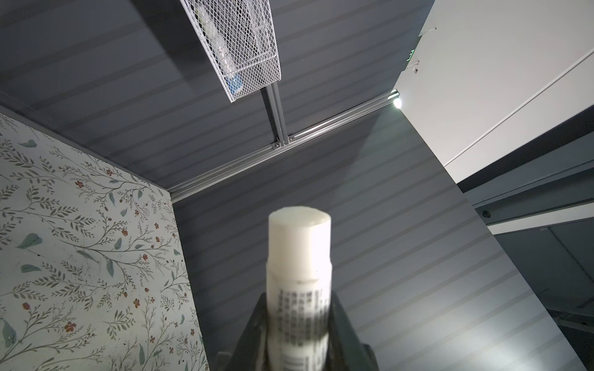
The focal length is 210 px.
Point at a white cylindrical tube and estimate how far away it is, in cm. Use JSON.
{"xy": [298, 266], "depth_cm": 6.9}
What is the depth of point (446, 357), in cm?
56.6
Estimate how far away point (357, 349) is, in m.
0.062
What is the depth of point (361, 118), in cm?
82.9
